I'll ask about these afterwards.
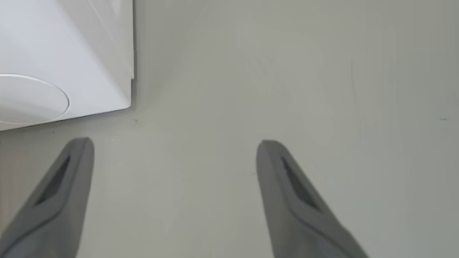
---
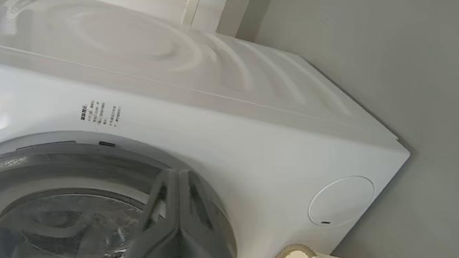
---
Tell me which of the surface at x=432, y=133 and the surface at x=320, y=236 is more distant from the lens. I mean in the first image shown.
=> The surface at x=432, y=133
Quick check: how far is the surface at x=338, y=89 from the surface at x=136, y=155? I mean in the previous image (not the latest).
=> 0.221 m
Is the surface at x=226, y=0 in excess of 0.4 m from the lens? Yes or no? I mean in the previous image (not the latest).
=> Yes
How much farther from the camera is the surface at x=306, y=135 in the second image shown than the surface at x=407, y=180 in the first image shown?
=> 0.065 m
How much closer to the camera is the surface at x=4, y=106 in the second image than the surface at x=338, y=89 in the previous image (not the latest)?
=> 0.101 m
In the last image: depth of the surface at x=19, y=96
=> 0.341 m
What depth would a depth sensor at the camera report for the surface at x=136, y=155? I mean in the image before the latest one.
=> 0.437 m
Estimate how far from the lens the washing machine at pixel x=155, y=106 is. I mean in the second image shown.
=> 0.388 m
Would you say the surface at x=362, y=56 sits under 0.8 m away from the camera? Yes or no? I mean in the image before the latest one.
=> Yes
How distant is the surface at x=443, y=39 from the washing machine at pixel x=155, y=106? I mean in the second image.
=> 0.442 m
